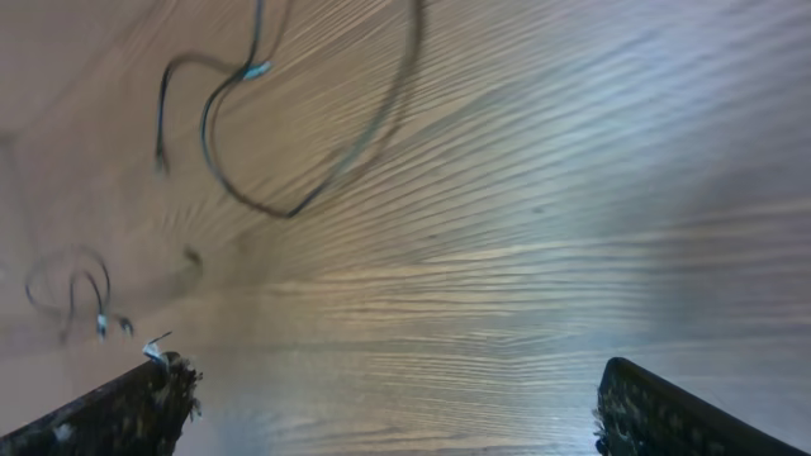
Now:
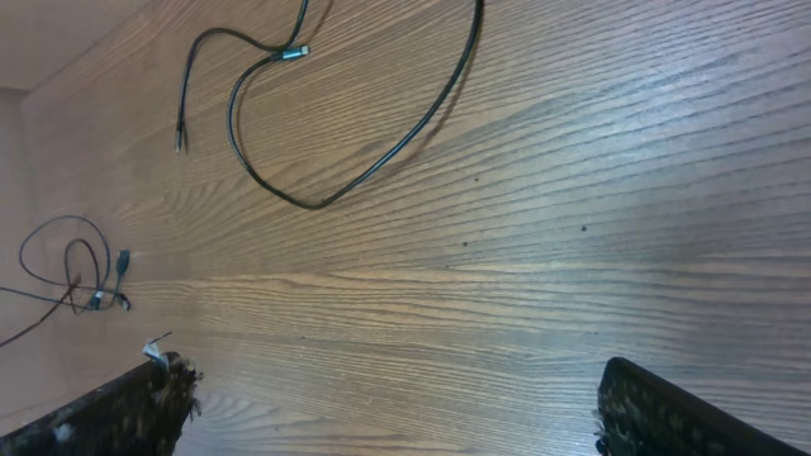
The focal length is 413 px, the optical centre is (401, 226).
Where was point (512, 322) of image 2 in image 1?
[484, 307]
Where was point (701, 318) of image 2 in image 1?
[655, 285]
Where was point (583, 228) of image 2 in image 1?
[538, 210]
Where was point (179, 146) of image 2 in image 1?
[159, 171]
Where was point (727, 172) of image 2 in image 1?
[662, 143]
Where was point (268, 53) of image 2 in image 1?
[230, 75]
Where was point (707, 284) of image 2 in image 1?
[657, 252]
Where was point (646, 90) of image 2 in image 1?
[580, 72]
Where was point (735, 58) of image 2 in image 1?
[656, 34]
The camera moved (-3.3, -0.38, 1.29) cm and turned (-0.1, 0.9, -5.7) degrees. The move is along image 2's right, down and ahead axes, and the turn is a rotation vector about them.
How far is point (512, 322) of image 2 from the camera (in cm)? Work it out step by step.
Same point in image 1: (484, 307)
Lens distortion: small
Corrected for the turn = (484, 307) rotated by (0.1, -0.9, 5.7) degrees = (469, 314)
Disparity in x = 469 − 512 = -43 px
Pixels from centre = 469 − 401 = 68 px
Depth = (focal length × move right − pixels from centre × move ahead) / disparity = (413 × (-3.3) − 68 × 1.29) / (-43) = (-1362.9 − 87.72) / (-43) = -1450.62 / (-43) = 33.7 cm
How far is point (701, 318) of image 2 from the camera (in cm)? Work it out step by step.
Same point in image 1: (655, 285)
Lens distortion: small
Corrected for the turn = (655, 285) rotated by (0.1, -0.9, 5.7) degrees = (639, 308)
Disparity in x = 639 − 701 = -62 px
Pixels from centre = 639 − 401 = 238 px
Depth = (focal length × move right − pixels from centre × move ahead) / disparity = (413 × (-3.3) − 238 × 1.29) / (-62) = (-1362.9 − 307.02) / (-62) = -1669.92 / (-62) = 26.9 cm
